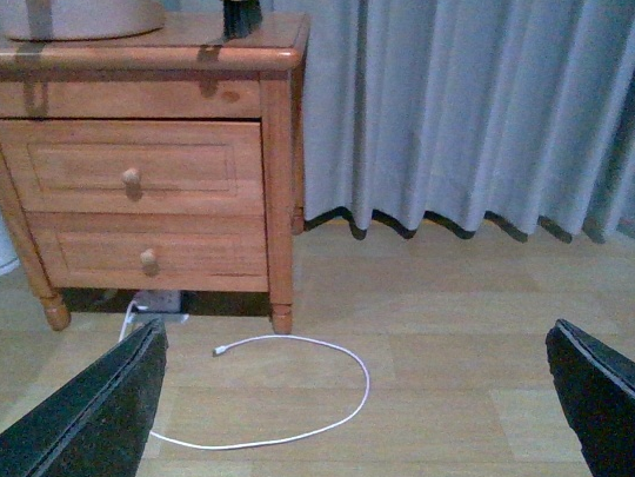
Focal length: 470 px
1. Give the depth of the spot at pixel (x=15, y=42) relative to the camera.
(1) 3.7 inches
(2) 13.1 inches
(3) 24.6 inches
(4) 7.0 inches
3
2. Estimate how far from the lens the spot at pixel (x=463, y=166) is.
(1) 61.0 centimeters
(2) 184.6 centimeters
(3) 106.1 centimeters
3
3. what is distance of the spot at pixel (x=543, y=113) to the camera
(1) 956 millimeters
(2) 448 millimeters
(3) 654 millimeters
1
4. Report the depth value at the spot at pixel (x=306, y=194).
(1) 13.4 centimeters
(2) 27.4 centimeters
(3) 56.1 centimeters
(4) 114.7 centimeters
4
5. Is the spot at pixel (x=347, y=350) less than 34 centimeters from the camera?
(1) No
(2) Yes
1
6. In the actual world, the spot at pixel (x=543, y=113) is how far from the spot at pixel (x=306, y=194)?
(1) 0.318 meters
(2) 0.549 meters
2
